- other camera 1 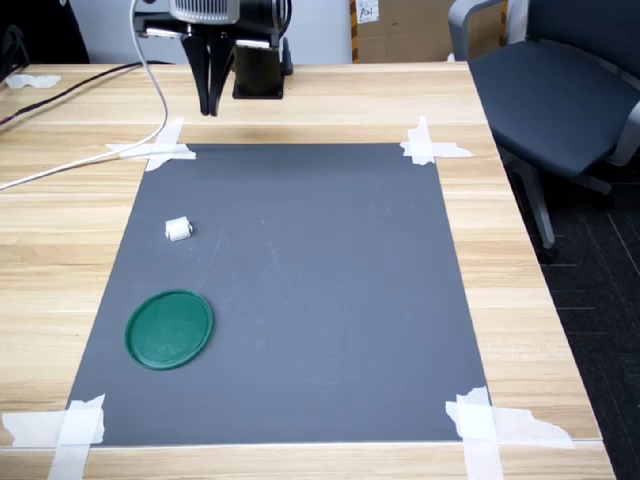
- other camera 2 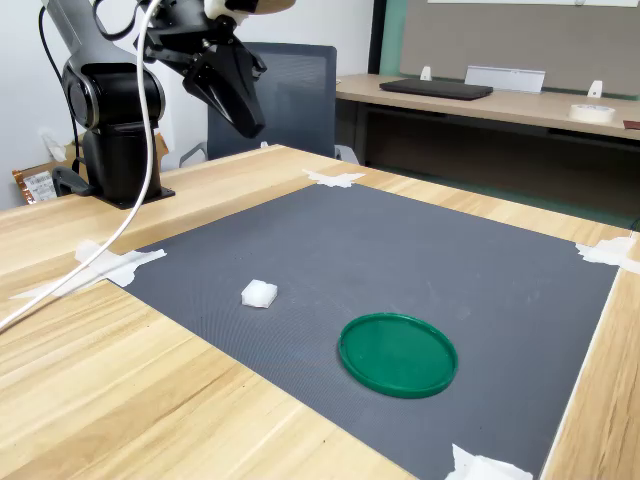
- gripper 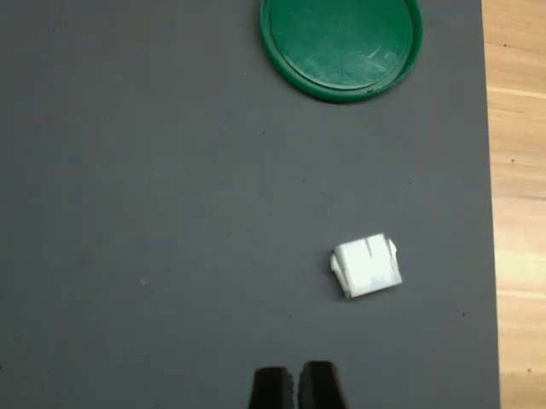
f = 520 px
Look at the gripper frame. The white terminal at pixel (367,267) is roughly 3.0 cm across.
